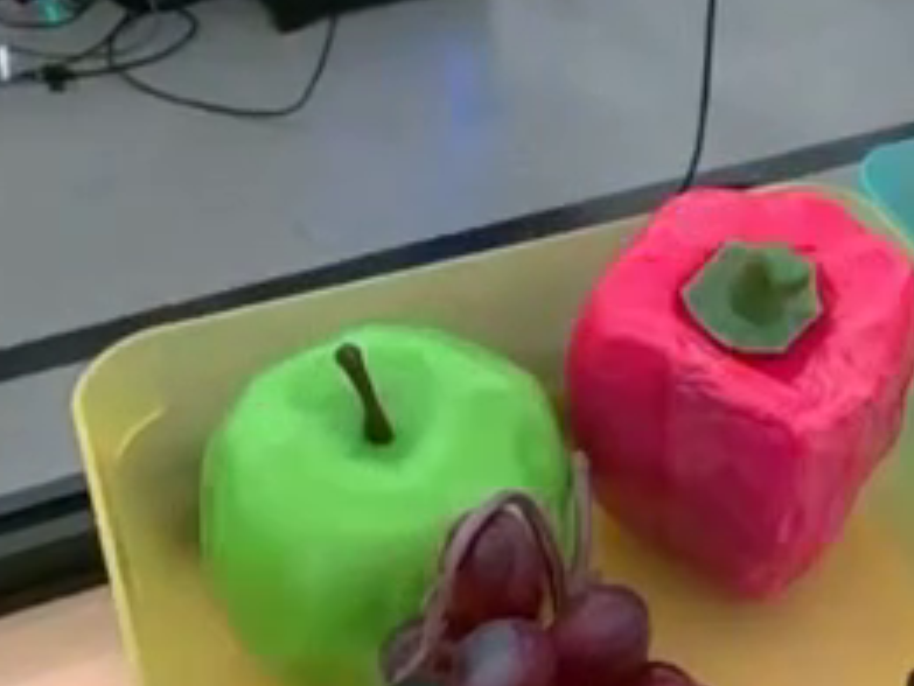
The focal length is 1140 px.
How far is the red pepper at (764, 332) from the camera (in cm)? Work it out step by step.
Physical size: about 8.3 cm
Endpoints: (638, 534), (842, 208)
Apparent size = sqrt((842 - 638)^2 + (534 - 208)^2) = 385 px
Depth = focal length * physical size / apparent size = 1140 * 8.3 / 385 = 24.6 cm
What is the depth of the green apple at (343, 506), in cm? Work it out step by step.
Physical size: about 7.1 cm
Endpoints: (227, 615), (501, 360)
Apparent size = sqrt((501 - 227)^2 + (615 - 360)^2) = 374 px
Depth = focal length * physical size / apparent size = 1140 * 7.1 / 374 = 21.6 cm
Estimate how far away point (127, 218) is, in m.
1.716
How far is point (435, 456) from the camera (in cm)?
20.4
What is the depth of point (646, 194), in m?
1.776
